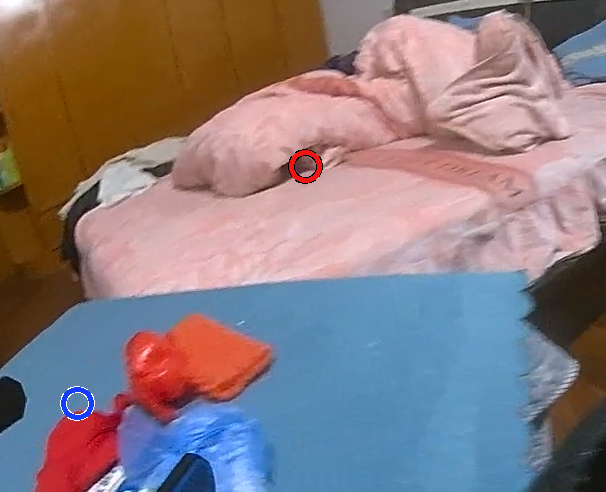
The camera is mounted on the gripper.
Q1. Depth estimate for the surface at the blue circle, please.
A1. Approx. 42.0cm.

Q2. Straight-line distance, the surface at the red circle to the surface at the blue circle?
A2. Approx. 86.8cm.

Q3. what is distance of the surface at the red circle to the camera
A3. Approx. 119.2cm.

